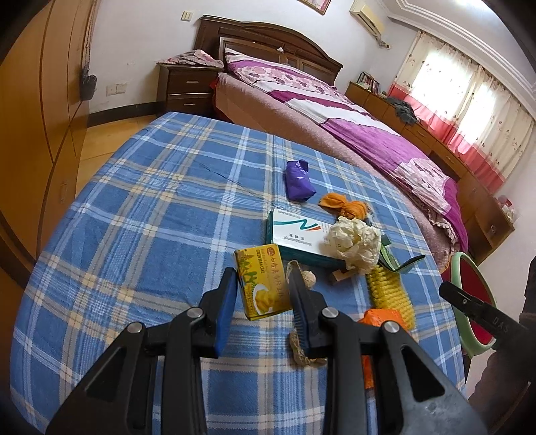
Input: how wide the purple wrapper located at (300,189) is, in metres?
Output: 0.033 m.
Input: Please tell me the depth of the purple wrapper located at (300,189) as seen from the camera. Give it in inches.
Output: 10.3 in.
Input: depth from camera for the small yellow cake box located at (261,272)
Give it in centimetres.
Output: 11.5 cm.
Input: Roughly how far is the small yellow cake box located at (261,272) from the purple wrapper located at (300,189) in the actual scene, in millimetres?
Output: 169 mm.
